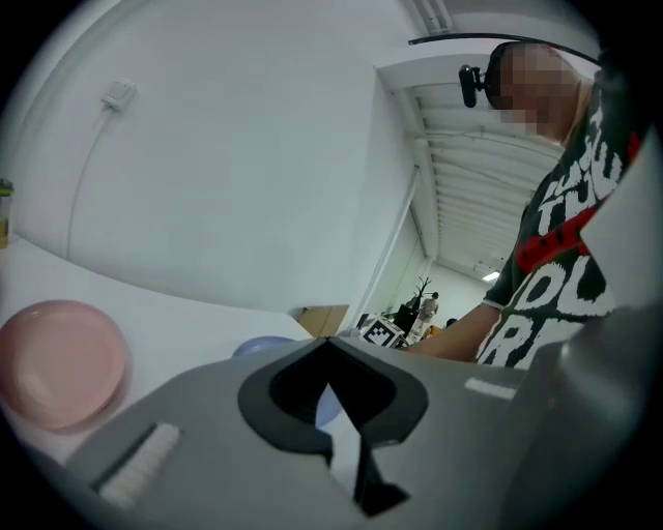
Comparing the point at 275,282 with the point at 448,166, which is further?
the point at 448,166

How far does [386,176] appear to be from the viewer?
44.94 inches

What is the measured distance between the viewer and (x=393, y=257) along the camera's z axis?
2.229 metres

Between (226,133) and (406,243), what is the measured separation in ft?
8.879

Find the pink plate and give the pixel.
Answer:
(58, 362)

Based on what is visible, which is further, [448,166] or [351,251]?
[448,166]

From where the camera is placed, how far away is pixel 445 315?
11.978 feet

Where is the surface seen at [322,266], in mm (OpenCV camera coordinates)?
(-41, 21, 953)

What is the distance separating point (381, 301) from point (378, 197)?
191.7 centimetres

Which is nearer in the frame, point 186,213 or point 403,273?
point 186,213

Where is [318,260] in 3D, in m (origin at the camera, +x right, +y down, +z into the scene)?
(-0.064, -0.017, 0.908)

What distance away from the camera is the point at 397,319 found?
2973 mm

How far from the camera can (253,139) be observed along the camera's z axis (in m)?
0.442

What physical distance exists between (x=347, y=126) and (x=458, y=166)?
160.3 centimetres

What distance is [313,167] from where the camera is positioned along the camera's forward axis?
26.08 inches

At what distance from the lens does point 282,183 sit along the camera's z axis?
591mm

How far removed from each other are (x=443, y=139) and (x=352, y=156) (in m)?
1.209

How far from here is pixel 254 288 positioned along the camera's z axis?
66.4 centimetres
